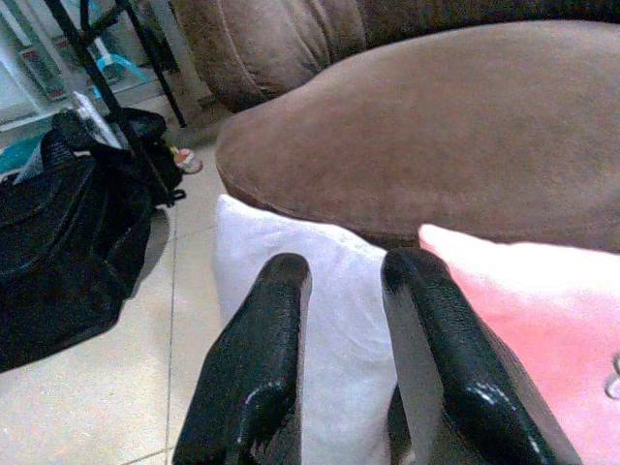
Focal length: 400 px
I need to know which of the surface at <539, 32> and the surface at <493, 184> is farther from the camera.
surface at <539, 32>
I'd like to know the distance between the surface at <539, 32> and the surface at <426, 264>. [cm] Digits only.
63.7
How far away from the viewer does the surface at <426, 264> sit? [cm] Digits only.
8.5
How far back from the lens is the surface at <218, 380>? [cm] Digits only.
6.1
